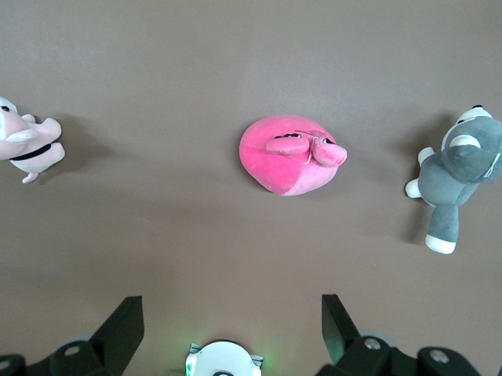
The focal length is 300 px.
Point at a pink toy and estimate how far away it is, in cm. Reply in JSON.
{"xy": [288, 154], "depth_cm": 49.1}
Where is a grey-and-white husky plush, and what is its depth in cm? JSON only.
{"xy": [460, 168], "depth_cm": 52.8}
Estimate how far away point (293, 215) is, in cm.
67.1
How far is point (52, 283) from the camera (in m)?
0.710
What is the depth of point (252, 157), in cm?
54.7
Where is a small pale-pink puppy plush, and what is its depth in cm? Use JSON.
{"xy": [27, 145], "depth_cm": 55.1}
